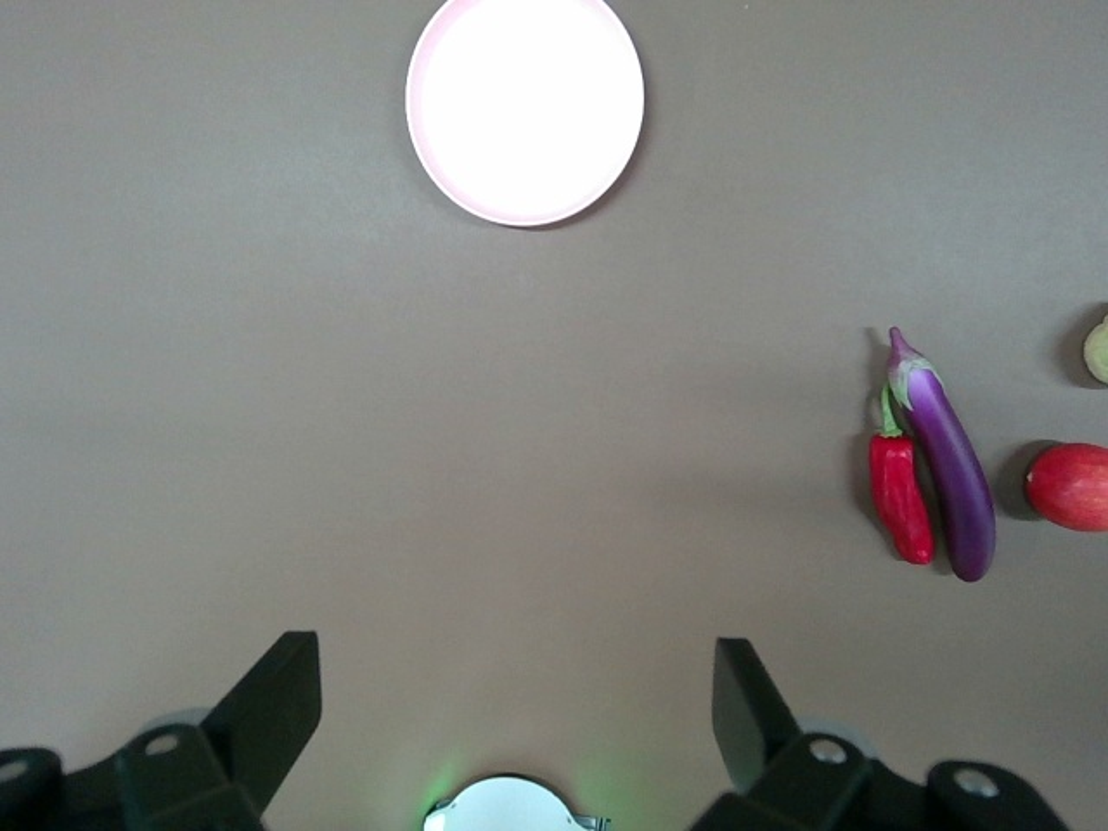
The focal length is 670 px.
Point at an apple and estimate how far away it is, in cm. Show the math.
Location: (1067, 475)
Edge pixels: (1066, 444), (1066, 527)
Span in pixels = 527 - 444 = 83 px
Physical span ≈ 7.1 cm
Distance = focal length × physical span / span in pixels = 670 × 7.1 / 83 = 57.3 cm
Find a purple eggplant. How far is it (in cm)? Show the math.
Location: (966, 509)
Edge pixels: (907, 343), (986, 572)
Span in pixels = √((986 - 907)² + (572 - 343)²) = 242 px
Physical span ≈ 22.3 cm
Distance = focal length × physical span / span in pixels = 670 × 22.3 / 242 = 61.7 cm
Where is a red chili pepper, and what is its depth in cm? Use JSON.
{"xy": [894, 485], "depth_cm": 58.9}
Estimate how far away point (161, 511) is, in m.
0.68
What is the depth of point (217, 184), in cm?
60.6
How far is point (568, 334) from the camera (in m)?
0.61
